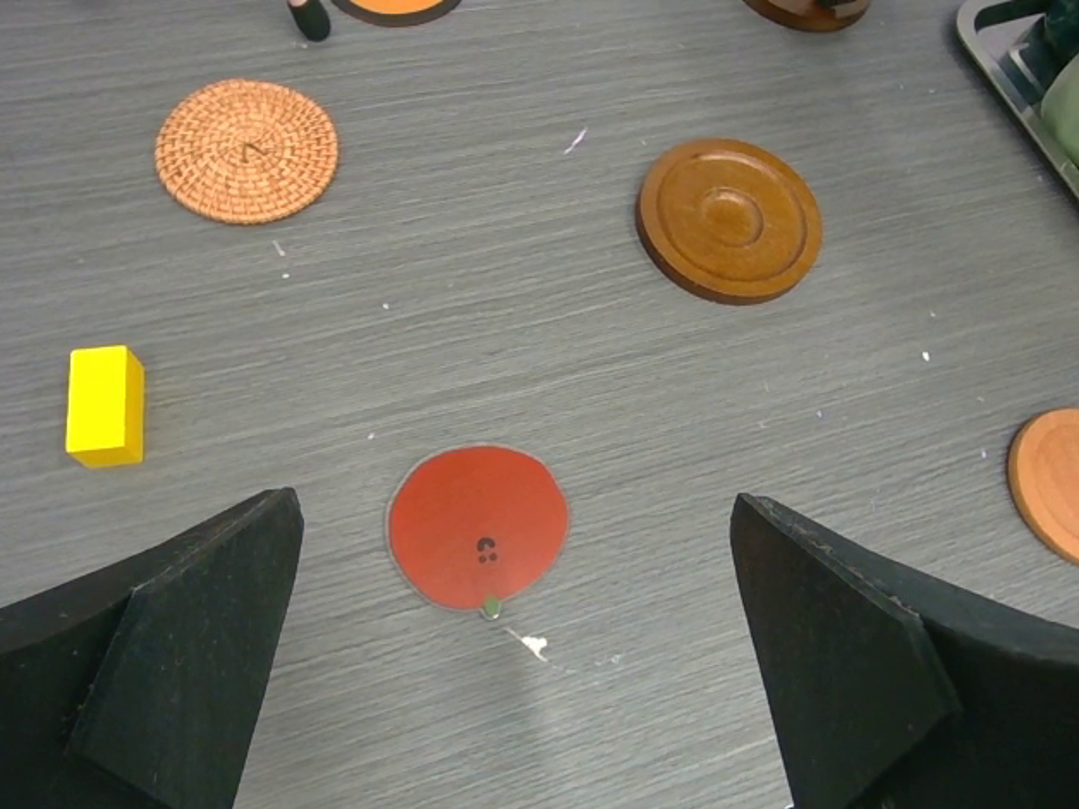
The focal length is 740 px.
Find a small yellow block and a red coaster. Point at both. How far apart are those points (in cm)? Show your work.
Small yellow block: at (105, 406), depth ≈ 33.3 cm
Red coaster: at (476, 528), depth ≈ 35.7 cm
Gap across the image ≈ 17.6 cm
Depth gap = 35.7 - 33.3 = 2.4 cm
Total distance = sqrt(gap across the image^2 + depth gap^2) = sqrt(17.6^2 + 2.4^2) = 17.8 cm
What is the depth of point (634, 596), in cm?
35.6
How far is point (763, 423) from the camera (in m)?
0.397
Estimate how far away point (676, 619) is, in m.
0.354
